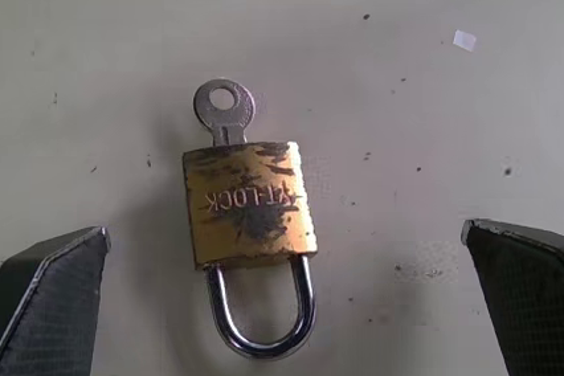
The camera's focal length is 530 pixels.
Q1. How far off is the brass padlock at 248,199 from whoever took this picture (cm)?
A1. 10.2 cm

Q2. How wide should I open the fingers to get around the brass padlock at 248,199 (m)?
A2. 0.023 m

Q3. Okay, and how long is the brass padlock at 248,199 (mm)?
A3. 60 mm

